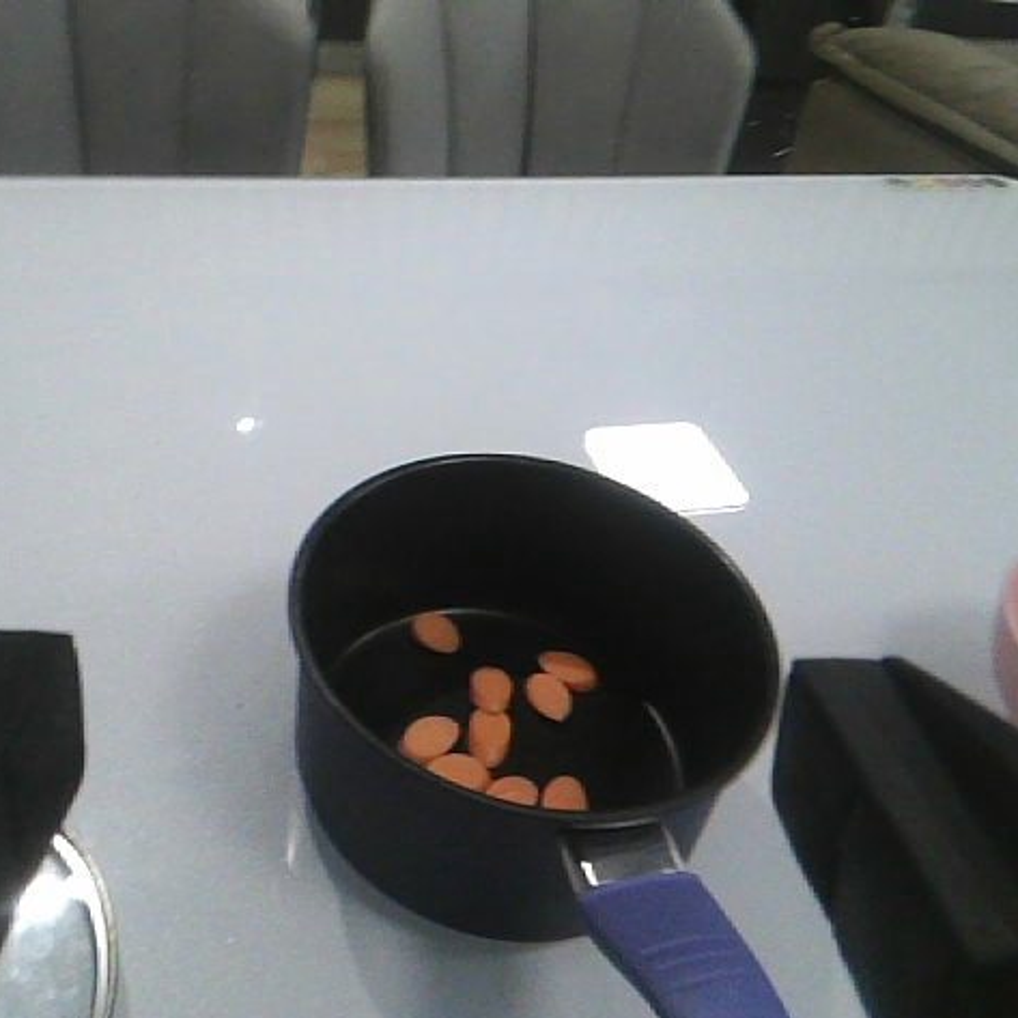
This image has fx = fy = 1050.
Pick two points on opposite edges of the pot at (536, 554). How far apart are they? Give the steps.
Physical span: about 17.4 cm
Opposite edges: (527, 457), (544, 938)
Span in the image = sqrt((544 - 527)^2 + (938 - 457)^2) = 481 px
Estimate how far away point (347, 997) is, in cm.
33.8
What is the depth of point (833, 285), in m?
0.796
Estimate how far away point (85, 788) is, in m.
0.383
